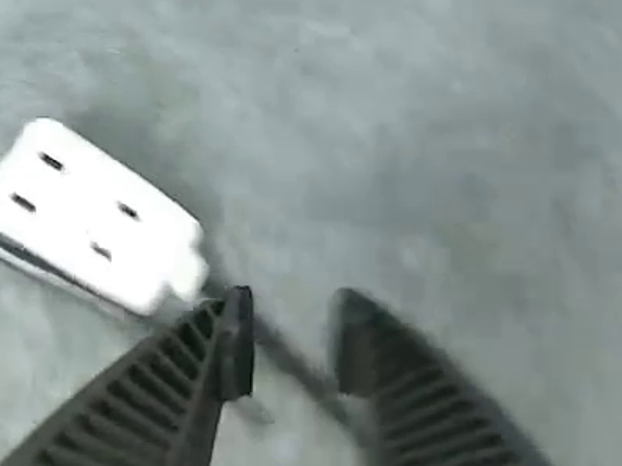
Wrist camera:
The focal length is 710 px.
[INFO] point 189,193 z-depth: 204 millimetres.
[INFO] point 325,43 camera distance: 215 millimetres.
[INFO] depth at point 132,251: 181 millimetres.
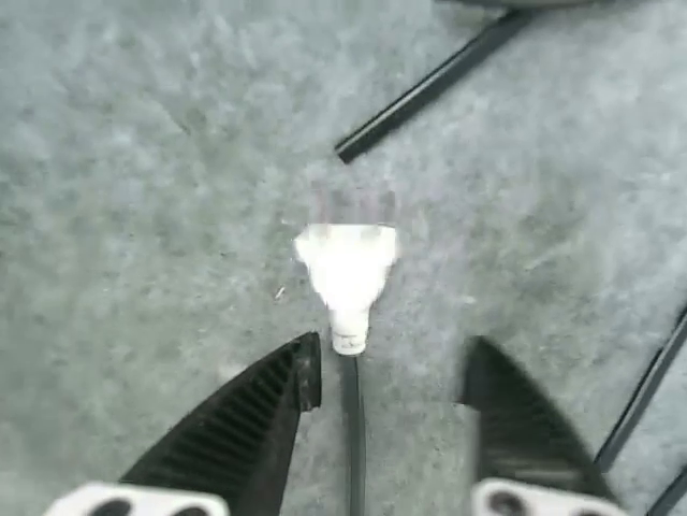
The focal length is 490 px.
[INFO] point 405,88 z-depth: 125 millimetres.
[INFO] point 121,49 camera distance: 111 millimetres.
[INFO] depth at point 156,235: 133 millimetres.
